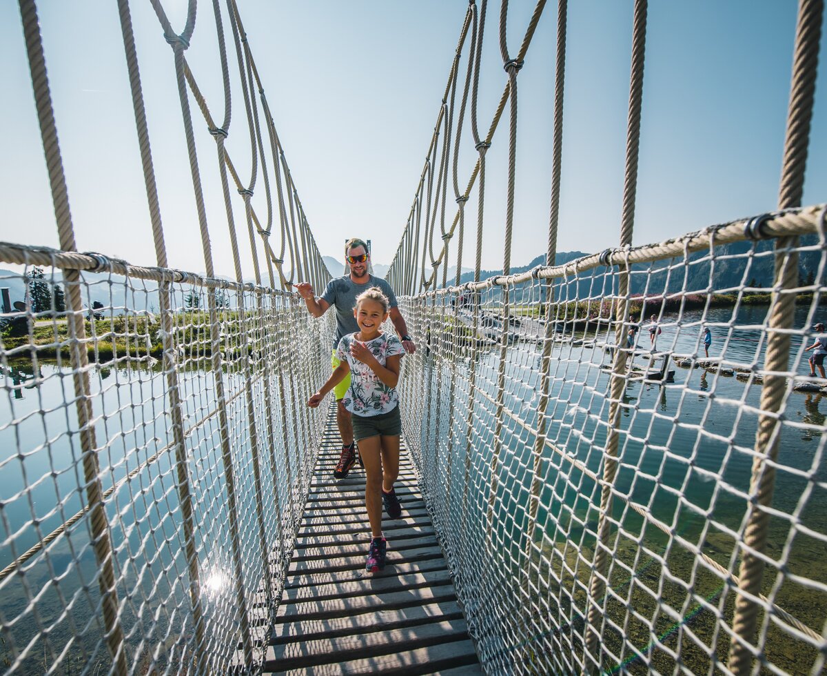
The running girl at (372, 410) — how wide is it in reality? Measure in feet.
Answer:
1.5 ft.
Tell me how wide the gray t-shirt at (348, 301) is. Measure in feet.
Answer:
1.7 ft.
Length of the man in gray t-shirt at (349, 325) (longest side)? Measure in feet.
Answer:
5.2 ft.
